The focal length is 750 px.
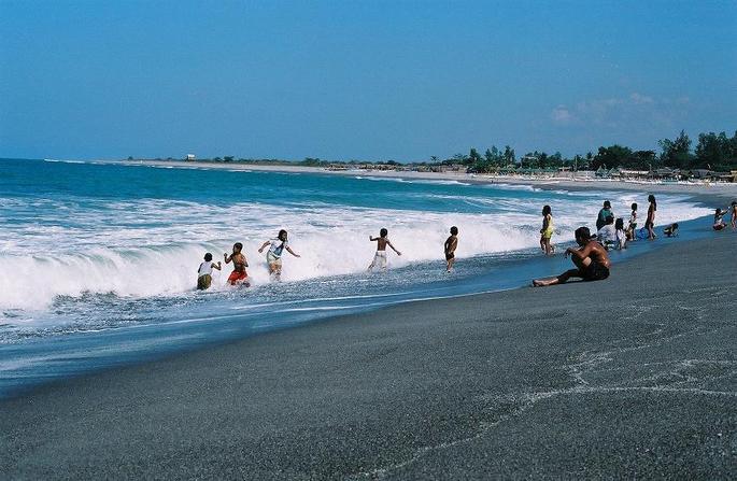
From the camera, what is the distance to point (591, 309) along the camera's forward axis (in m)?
8.79

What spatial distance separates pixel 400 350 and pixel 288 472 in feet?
10.2

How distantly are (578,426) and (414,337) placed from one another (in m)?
3.36

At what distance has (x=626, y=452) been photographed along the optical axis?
4.09m

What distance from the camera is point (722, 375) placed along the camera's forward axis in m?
5.38

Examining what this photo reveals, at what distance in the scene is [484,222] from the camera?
108 feet

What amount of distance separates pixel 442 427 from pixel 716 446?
61.2 inches

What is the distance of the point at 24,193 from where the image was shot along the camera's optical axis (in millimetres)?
44688

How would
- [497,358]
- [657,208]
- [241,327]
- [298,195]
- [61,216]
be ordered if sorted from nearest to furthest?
1. [497,358]
2. [241,327]
3. [61,216]
4. [657,208]
5. [298,195]

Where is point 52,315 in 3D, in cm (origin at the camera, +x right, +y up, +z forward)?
(-512, -122, 1216)

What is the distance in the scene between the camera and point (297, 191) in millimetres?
66500

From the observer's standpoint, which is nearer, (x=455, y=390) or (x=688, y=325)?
(x=455, y=390)

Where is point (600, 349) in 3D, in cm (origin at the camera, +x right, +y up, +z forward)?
(203, -95, 657)

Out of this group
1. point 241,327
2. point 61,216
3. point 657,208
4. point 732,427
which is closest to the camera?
point 732,427

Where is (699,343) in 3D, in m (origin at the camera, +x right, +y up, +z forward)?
(2.83, -0.88, 6.43)

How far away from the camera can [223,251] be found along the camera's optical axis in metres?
20.8

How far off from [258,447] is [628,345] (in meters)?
3.61

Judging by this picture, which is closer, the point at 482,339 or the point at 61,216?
the point at 482,339

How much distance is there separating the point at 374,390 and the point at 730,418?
244cm

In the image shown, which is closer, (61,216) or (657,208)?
(61,216)

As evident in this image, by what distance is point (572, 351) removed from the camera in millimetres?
6551

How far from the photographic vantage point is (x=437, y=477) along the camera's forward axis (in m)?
3.96

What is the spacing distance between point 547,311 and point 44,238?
54.6 ft
